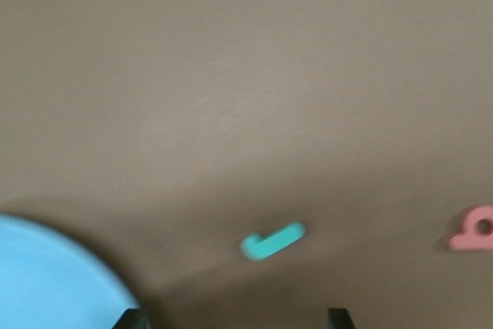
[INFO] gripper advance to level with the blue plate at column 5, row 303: 2.5 inches.
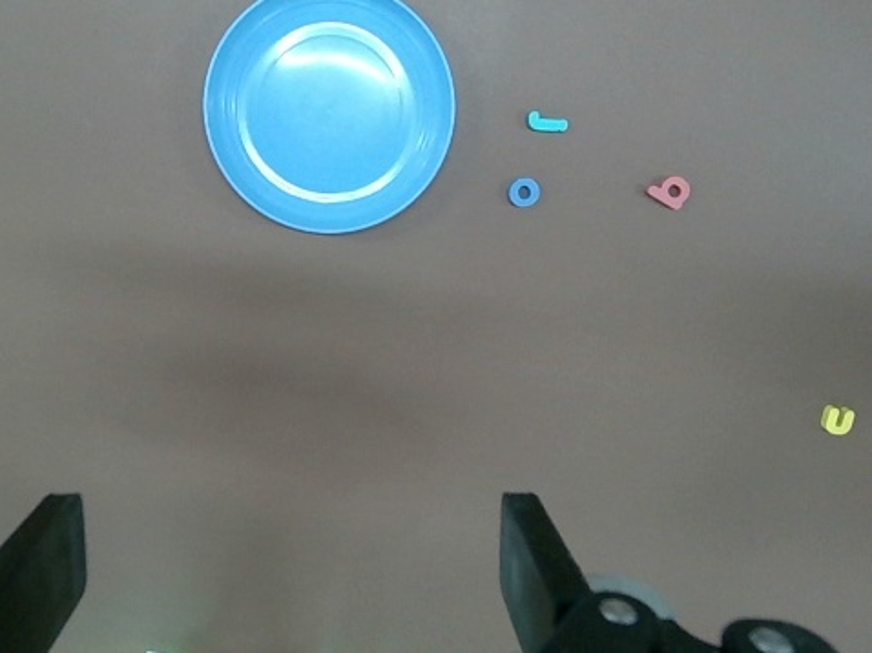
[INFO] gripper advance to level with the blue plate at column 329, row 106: 16.6 inches.
